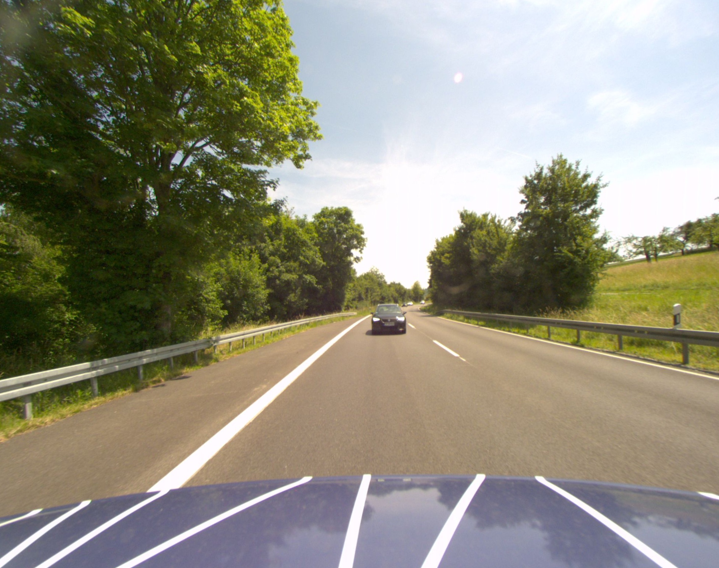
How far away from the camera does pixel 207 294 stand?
23214 mm

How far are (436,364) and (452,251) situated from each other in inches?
1348

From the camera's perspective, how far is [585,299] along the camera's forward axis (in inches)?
760

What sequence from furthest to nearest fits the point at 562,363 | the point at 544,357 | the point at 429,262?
the point at 429,262 > the point at 544,357 > the point at 562,363

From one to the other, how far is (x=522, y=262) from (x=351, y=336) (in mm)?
15160

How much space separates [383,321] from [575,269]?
11556 mm

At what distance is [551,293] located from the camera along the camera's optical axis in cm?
2416

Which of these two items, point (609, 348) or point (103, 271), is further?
point (609, 348)

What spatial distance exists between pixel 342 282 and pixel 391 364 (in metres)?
35.6

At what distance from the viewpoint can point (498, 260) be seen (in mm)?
27349

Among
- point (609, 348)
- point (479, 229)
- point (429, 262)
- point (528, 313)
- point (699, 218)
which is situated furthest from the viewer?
point (699, 218)

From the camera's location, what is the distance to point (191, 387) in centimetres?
770

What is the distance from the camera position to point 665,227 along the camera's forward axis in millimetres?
56462

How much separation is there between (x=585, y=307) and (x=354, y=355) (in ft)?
50.6

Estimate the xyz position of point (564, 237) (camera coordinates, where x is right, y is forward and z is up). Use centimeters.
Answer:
(1242, 2024, 276)

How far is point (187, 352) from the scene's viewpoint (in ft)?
33.3

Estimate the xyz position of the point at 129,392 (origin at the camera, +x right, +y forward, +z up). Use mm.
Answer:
(-5253, 7669, -2487)

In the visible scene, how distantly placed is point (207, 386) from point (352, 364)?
364 cm

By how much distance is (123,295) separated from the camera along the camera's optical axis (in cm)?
1027

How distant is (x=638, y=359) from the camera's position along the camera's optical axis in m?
8.73

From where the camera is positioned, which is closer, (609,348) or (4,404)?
(4,404)

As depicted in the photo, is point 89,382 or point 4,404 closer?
point 4,404

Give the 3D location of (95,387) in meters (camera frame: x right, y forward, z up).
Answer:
(-5.32, 6.80, -2.10)
